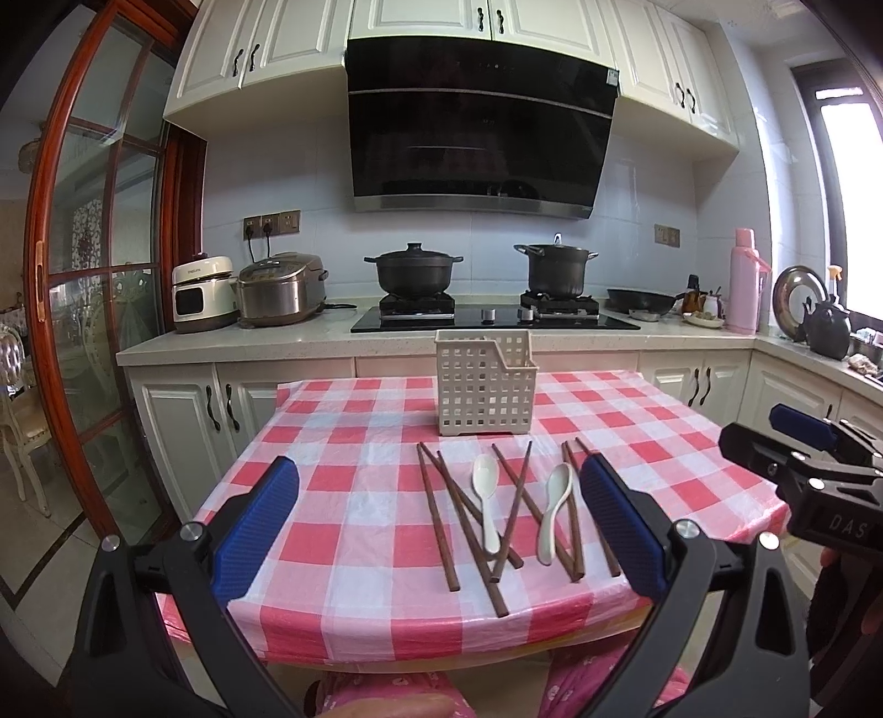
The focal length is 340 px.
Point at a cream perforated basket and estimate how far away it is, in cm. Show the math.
Position in the image: (485, 370)
Opposite edges: (437, 383), (535, 379)
Size in the image = √((535 − 437)² + (383 − 379)²) = 98 px
True size ≈ 14.2 cm
Distance from the camera = focal length × true size ÷ size in the image = 340 × 14.2 ÷ 98 = 49.3 cm
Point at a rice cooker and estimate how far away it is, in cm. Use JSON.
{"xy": [203, 300], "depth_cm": 88.1}
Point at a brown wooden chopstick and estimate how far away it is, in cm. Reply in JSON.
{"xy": [430, 497], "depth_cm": 36.6}
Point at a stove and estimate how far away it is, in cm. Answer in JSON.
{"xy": [427, 312], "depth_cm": 96.5}
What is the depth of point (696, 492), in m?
0.319
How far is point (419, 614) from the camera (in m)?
0.217
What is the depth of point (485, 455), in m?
0.411
